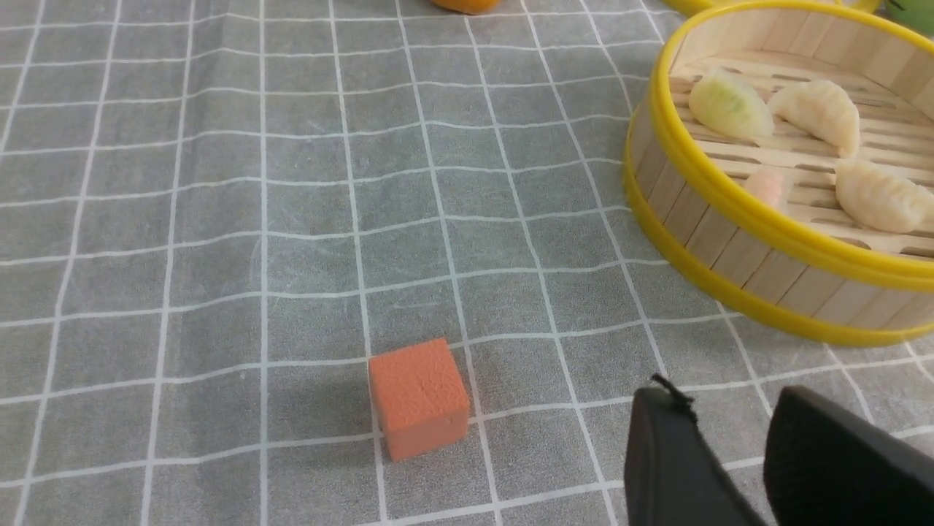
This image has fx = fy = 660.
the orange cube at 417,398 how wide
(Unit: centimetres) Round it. 4
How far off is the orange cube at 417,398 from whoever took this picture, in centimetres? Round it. 27
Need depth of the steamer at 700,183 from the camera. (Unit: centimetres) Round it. 33
